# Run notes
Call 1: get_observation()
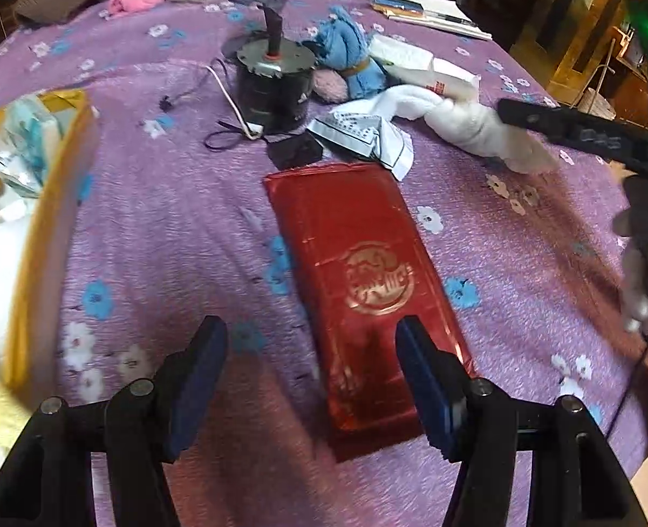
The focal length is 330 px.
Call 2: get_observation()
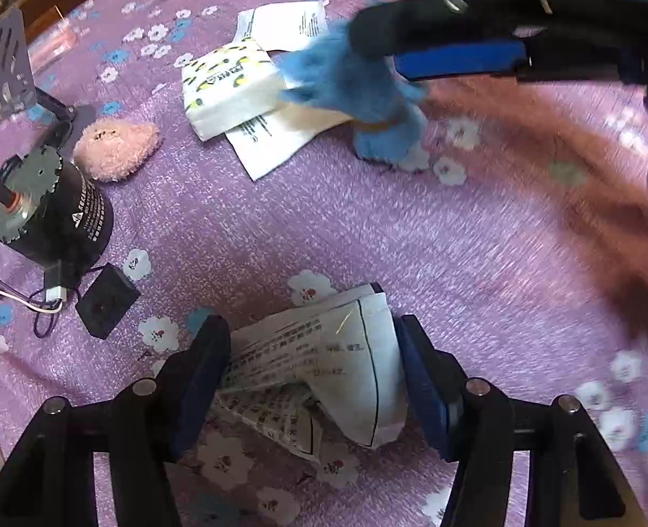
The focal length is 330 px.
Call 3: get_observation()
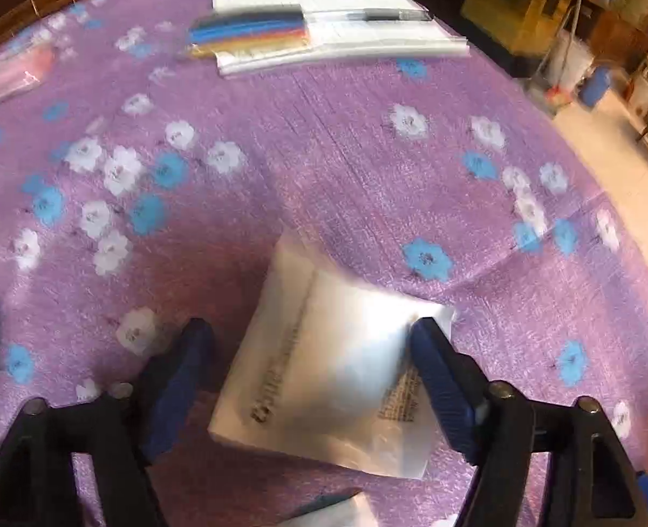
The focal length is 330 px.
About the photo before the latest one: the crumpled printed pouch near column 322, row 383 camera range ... 4.2 inches
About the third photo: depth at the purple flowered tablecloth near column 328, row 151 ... 6.7 inches
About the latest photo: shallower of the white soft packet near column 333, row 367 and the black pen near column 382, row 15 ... the white soft packet
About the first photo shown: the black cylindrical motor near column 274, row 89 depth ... 7.7 inches
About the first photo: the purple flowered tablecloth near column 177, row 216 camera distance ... 7.1 inches
